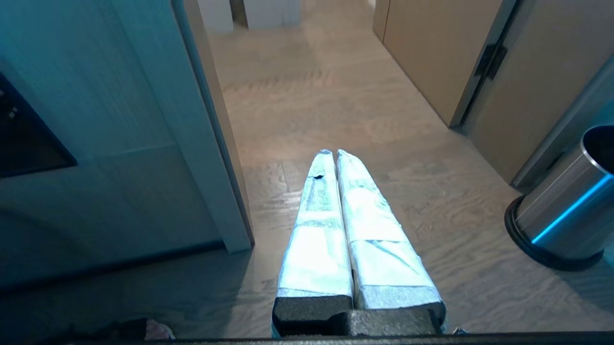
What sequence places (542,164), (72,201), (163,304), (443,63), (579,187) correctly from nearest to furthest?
(72,201) < (579,187) < (163,304) < (542,164) < (443,63)

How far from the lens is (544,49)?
756 mm

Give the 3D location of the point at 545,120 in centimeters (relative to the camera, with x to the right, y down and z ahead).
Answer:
(60.9, -14.6, 79.1)

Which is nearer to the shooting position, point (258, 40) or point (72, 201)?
point (72, 201)

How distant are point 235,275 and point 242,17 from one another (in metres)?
1.564

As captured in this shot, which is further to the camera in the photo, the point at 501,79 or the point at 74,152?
the point at 501,79

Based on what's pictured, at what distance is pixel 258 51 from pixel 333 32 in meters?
0.429

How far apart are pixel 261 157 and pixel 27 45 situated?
2.400 ft

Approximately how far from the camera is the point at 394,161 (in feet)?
3.428

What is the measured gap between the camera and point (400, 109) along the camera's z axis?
122.7cm

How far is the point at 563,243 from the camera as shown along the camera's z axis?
0.745m

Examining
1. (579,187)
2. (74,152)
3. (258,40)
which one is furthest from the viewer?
(258,40)

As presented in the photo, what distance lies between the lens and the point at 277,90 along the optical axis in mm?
1331

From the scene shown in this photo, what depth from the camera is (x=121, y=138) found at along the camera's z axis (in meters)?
0.489

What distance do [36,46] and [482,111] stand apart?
43.67 inches

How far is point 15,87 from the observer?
407 millimetres

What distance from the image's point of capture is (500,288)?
2.508 feet

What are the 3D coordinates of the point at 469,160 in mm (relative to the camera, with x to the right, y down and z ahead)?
(541, -55, 1037)

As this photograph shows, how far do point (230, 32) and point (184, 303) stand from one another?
4.772ft

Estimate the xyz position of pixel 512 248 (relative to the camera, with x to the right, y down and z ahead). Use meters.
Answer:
(0.549, 0.192, 0.830)

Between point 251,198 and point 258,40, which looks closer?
point 251,198

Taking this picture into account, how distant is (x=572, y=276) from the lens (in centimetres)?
77.6

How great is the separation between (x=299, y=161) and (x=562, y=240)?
749 mm
